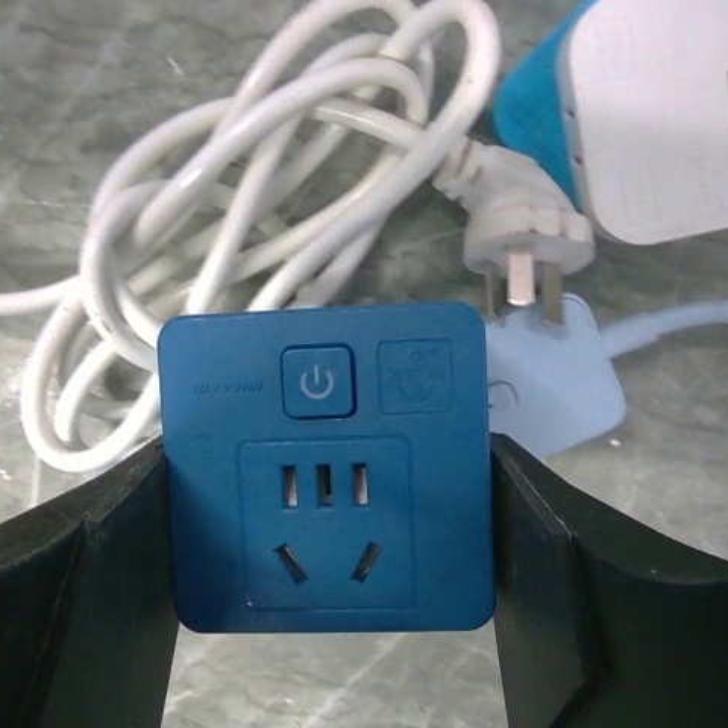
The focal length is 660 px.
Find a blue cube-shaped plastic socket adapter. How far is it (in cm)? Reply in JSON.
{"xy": [325, 401], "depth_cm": 11.6}
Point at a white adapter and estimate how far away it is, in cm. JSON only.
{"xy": [669, 67], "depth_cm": 16.4}
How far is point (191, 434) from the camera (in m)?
0.117
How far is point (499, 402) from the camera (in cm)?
18.6
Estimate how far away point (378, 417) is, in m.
0.117
